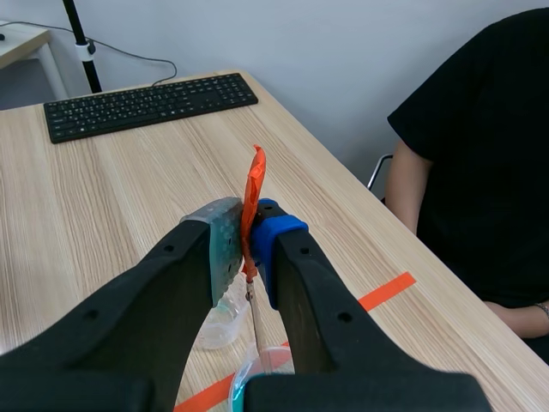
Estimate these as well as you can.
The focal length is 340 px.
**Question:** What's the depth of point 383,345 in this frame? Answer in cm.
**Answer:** Point 383,345 sits about 6.0 cm away.

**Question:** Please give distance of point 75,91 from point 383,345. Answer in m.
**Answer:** About 1.207 m.

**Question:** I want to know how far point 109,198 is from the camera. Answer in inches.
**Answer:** Approximately 21.2 in.

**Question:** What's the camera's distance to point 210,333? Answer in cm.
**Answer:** Close to 41.0 cm.

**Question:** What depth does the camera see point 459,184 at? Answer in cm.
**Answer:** The camera is 62.2 cm from point 459,184.

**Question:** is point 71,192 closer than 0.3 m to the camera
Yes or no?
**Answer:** No.

